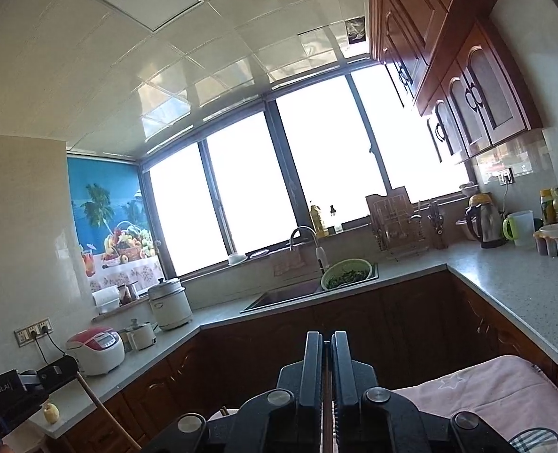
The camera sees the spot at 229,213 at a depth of 2.406 meters.
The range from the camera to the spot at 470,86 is 0.885 meters.
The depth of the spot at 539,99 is 0.544 meters.
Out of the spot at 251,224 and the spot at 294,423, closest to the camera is the spot at 294,423.
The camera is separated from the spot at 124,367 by 1.164 meters.
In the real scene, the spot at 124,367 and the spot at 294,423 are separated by 1.487 meters, point to point.
